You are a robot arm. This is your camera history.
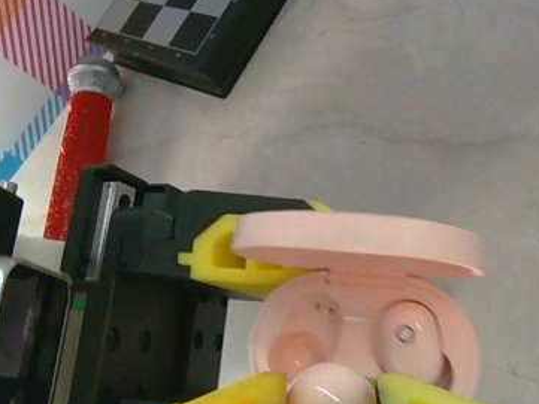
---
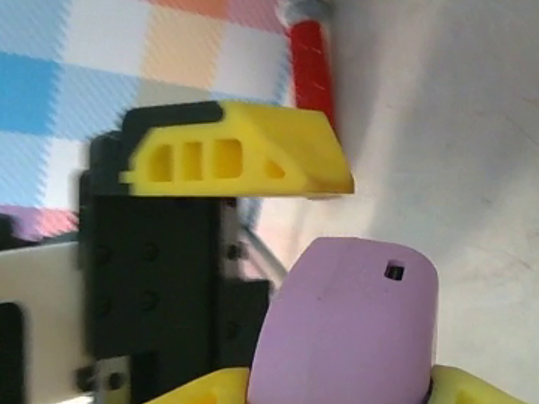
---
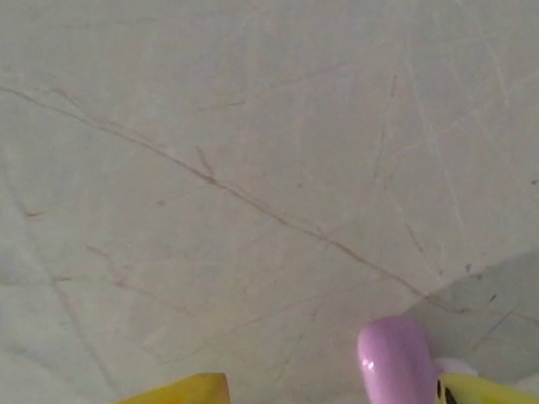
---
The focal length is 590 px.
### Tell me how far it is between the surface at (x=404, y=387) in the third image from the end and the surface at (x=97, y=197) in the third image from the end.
12.7 centimetres.

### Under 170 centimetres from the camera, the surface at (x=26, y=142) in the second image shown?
Yes.

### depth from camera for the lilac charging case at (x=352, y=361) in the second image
7.9 centimetres.

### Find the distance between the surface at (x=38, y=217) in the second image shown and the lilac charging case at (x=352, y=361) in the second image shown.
70.4 centimetres.

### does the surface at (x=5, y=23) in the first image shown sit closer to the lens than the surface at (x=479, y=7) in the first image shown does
No.

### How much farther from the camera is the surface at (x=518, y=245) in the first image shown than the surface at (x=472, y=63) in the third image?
22.9 centimetres.

